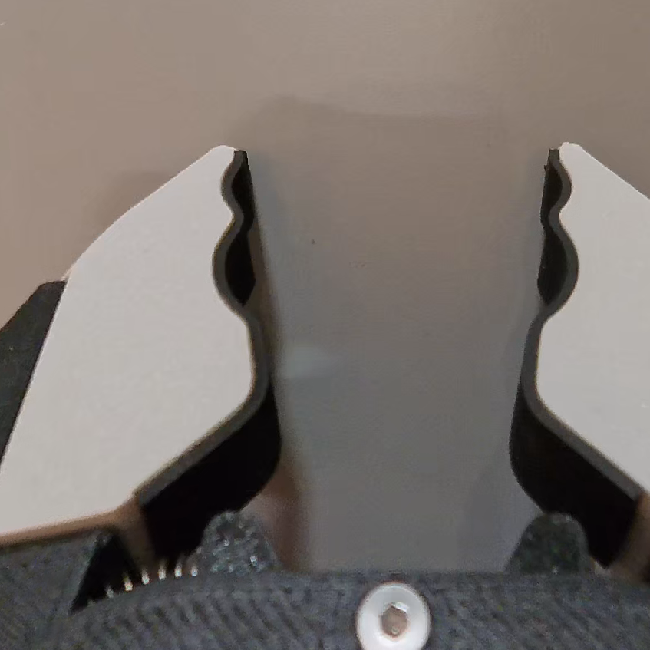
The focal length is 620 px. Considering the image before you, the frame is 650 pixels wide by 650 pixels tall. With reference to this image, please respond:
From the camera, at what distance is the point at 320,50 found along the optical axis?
139mm

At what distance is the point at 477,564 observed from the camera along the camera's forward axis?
14.1 centimetres

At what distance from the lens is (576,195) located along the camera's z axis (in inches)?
4.01

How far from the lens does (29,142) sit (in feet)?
0.490

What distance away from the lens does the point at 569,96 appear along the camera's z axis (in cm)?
13.2

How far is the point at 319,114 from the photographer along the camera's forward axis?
14.0 cm

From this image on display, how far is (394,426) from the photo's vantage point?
0.142 meters

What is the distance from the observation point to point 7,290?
151 millimetres

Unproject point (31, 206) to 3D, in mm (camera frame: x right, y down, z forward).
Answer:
(-66, -30, 150)

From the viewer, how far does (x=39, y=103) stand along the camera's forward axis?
149 millimetres
